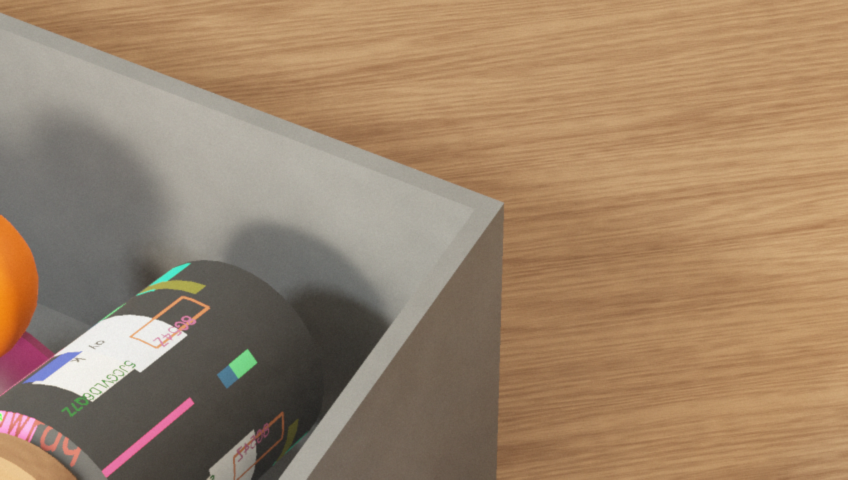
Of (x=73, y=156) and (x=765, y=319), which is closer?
(x=73, y=156)

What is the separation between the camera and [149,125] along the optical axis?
2.412ft

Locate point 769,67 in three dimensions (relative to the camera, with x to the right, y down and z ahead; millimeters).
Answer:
(174, -87, 974)

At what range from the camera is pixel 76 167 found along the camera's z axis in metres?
0.779

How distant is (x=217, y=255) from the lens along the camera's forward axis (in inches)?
30.36

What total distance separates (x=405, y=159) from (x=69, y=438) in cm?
35.6

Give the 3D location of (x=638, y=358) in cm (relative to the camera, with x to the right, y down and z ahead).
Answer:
(9.4, 5.2, 84.6)

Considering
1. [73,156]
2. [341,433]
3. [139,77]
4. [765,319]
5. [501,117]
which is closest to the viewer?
[341,433]

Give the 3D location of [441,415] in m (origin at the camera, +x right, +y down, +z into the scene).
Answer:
(0.006, 0.063, 0.696)

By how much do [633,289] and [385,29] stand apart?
0.213m

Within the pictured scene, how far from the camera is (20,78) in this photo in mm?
757

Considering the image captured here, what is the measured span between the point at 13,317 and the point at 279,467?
164mm

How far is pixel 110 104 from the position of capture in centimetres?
73.9

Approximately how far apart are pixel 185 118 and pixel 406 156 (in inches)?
8.95

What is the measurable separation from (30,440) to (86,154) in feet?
0.617

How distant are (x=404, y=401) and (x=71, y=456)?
0.115 m

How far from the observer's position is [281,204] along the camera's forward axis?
727 millimetres

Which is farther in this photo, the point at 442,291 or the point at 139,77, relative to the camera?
the point at 139,77

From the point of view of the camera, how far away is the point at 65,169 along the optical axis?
784 millimetres

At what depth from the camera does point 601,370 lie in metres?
0.842

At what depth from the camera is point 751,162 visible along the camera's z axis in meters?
0.928

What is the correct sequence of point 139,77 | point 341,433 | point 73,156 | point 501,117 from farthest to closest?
1. point 501,117
2. point 73,156
3. point 139,77
4. point 341,433

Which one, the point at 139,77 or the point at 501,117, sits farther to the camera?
the point at 501,117
